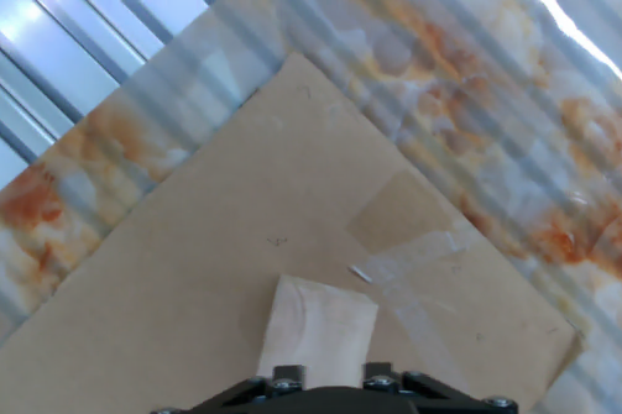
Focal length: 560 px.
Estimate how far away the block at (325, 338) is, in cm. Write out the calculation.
Actual span ≈ 6.0 cm
Edge pixels: (268, 324), (368, 349)
Span in the image = √((368 − 268)² + (349 − 324)²) = 103 px
Depth = focal length × actual span / span in the image = 560 × 6.0 / 103 = 32.6 cm
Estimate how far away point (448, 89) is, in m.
0.398
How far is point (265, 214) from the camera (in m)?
0.380
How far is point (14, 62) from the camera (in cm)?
37.1
